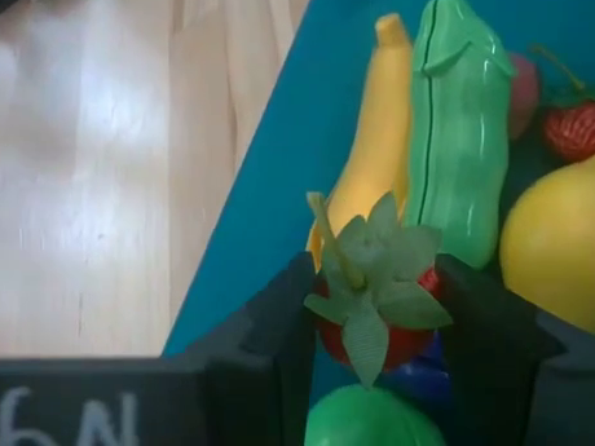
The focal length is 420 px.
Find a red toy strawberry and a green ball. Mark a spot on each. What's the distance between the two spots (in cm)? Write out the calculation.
Red toy strawberry: at (377, 308), depth ≈ 9.1 cm
Green ball: at (360, 418), depth ≈ 12.0 cm
Gap in the image plane ≈ 3.8 cm
Depth gap = 12.0 - 9.1 = 2.9 cm
Total distance = √(gap in the image plane² + depth gap²) = √(3.8² + 2.9²) = 4.8 cm
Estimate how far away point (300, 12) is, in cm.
23.3
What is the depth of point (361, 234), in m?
0.099
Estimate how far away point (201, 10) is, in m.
0.276
